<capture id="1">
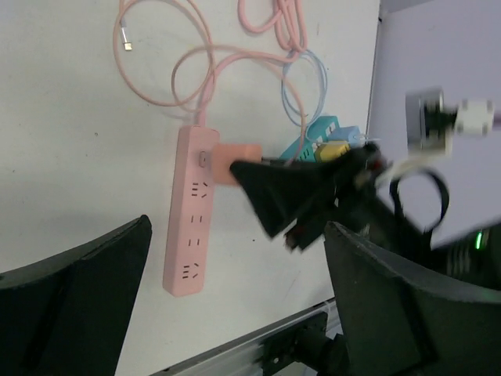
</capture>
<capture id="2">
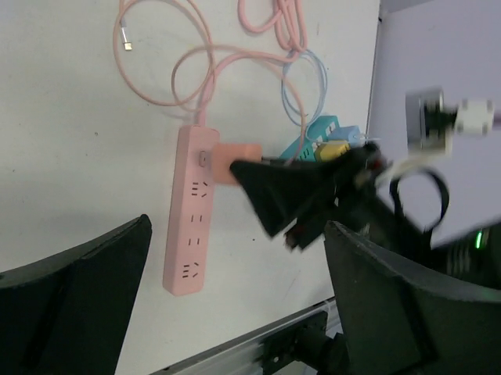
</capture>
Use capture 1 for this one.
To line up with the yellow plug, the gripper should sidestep right.
